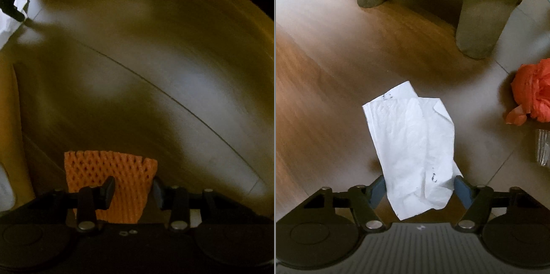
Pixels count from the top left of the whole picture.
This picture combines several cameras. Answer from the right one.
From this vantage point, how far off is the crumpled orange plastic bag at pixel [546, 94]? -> 11.8 centimeters
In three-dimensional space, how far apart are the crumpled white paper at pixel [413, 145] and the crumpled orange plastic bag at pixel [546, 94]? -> 15.1 centimeters
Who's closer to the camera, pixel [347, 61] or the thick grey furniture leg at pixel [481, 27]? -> The thick grey furniture leg at pixel [481, 27]
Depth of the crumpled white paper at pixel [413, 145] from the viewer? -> 13.5 centimeters
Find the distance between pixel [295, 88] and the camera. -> 16.6 centimeters
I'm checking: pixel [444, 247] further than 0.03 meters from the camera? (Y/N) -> Y
